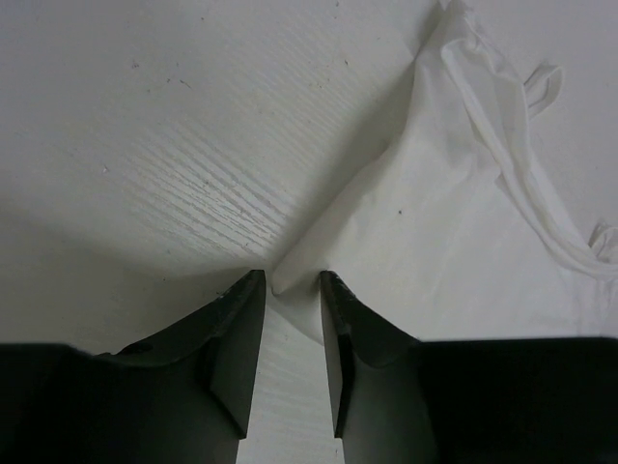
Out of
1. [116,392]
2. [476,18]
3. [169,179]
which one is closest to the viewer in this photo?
[116,392]

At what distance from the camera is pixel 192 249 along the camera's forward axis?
0.456 feet

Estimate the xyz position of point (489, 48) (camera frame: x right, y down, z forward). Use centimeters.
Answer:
(11.0, -11.1, 21.9)

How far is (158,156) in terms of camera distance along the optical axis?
12.9cm

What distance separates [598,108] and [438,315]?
0.245m

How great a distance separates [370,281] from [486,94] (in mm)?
137

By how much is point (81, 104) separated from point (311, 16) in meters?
0.097

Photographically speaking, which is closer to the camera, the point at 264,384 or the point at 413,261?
the point at 264,384

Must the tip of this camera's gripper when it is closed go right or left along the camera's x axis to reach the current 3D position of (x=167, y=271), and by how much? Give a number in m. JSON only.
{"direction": "left", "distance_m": 0.043}

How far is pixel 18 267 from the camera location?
0.111m

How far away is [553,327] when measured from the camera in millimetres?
312

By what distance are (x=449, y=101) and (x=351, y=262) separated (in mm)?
109

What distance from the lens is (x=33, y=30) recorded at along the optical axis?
0.351ft

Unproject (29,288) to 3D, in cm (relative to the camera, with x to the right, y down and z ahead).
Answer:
(-8.3, 1.5, 11.3)

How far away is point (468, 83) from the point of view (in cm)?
21.4

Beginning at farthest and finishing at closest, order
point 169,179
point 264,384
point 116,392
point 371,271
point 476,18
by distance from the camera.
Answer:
point 476,18 > point 371,271 > point 264,384 > point 169,179 > point 116,392

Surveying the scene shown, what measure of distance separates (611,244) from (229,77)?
40.1 cm

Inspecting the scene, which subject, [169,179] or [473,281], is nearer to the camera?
[169,179]

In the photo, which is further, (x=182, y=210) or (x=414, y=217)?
(x=414, y=217)

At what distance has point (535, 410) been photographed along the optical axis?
0.030 m

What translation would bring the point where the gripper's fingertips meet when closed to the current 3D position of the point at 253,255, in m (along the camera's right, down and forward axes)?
(-0.015, -0.009, 0.003)

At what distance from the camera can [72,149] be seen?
0.378 feet

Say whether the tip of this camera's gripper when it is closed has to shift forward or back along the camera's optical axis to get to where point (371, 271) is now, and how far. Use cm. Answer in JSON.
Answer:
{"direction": "forward", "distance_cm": 3.5}

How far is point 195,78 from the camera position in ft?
0.436

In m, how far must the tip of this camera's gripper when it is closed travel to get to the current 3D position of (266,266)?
0.013

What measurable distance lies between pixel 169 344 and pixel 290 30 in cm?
13.0

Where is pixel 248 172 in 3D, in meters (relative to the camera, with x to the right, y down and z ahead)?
(-0.021, -0.025, 0.148)
